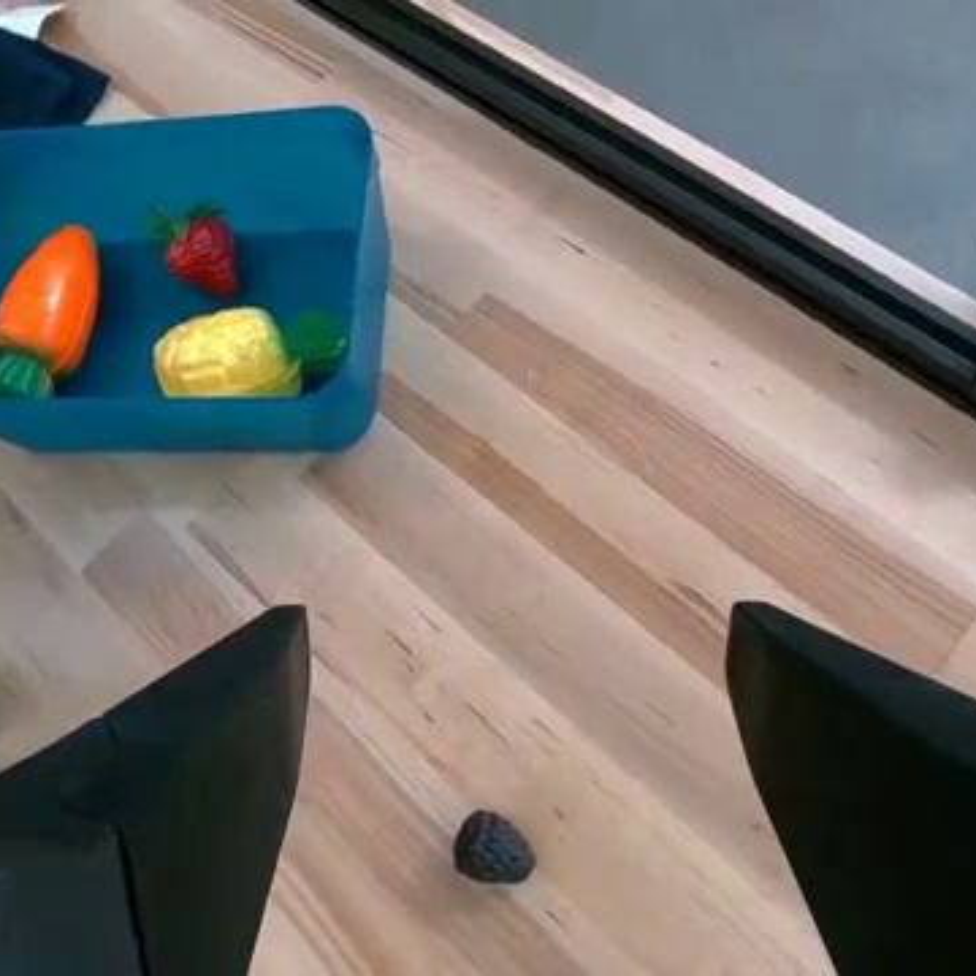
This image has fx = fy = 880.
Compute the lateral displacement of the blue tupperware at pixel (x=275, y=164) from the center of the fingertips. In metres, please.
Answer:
0.083 to the left
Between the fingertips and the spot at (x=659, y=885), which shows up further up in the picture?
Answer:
the fingertips
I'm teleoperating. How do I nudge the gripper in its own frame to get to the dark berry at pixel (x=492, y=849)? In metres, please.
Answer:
0.005 to the right, 0.157 down, 0.134 forward
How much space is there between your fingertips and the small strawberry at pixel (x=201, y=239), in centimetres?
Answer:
31.6
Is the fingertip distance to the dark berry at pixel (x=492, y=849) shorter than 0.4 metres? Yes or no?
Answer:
yes
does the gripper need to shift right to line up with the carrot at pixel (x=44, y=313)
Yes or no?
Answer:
no
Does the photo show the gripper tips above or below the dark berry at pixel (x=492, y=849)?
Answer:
above
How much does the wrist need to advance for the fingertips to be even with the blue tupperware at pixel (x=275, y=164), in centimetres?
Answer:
29.7
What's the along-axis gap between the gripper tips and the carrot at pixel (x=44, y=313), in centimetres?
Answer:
27.9
